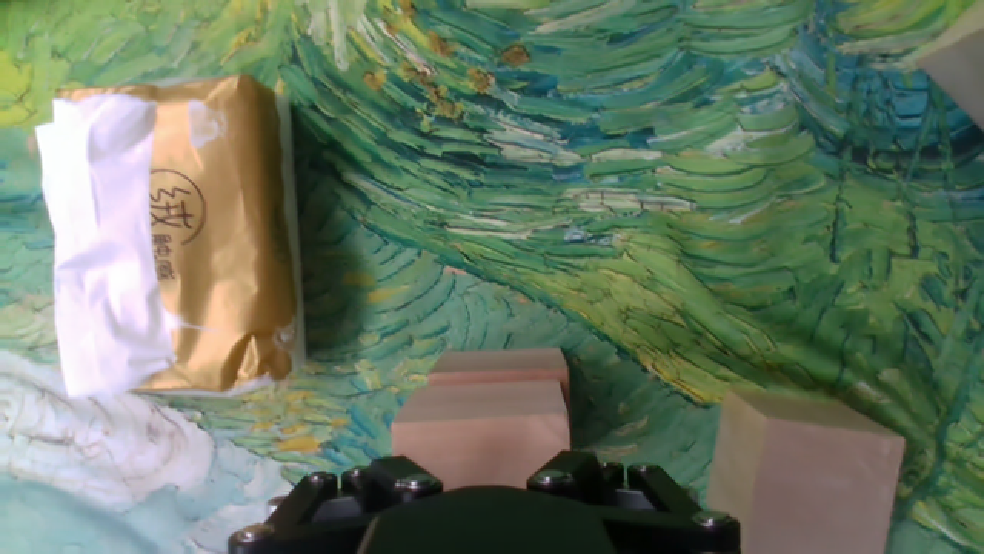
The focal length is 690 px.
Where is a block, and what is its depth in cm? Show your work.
Position in the image: (807, 459)
Edges: (712, 467), (895, 491)
Size in the image = √((895 - 712)² + (491 - 467)²) = 185 px
Real size ≈ 7.9 cm
Distance from the camera = focal length · real size / size in the image = 690 · 7.9 / 185 = 29.5 cm
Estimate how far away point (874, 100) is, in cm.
34.0
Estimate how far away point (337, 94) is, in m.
0.348
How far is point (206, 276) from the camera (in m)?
0.298
